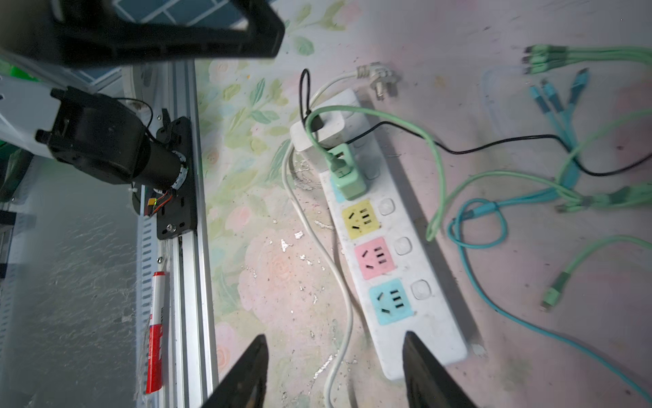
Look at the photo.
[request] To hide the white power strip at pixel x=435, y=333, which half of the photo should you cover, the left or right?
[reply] Right.
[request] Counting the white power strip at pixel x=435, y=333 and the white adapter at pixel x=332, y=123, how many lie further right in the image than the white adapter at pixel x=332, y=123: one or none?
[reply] One.
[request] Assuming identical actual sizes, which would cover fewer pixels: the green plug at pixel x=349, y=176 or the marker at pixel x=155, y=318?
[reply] The marker.
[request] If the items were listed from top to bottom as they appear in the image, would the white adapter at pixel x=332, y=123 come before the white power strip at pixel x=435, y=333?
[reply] Yes.
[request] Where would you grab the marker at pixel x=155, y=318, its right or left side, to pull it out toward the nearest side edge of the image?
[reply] Left.
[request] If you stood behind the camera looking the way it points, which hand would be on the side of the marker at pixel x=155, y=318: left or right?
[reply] Left.
